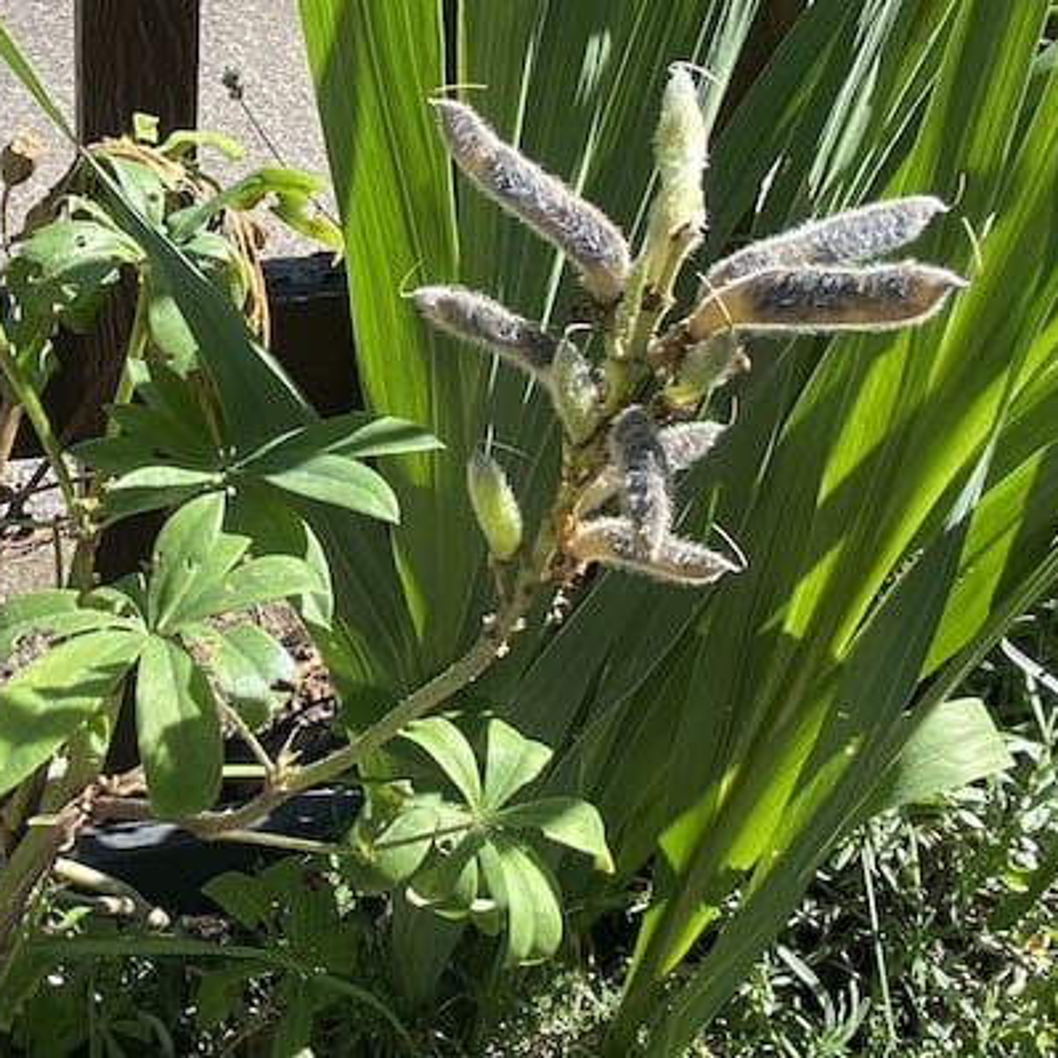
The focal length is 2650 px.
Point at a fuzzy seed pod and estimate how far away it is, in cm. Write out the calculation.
Location: (825, 300)
Edges: (690, 314), (966, 285)
Size in pixels = √((966 − 690)² + (314 − 285)²) = 278 px
Actual size ≈ 4.6 cm
Distance from the camera = focal length × actual size ÷ size in pixels = 2650 × 4.6 ÷ 278 = 43.8 cm
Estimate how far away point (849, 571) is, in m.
0.719
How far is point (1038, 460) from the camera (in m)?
0.679
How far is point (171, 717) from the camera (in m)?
0.570
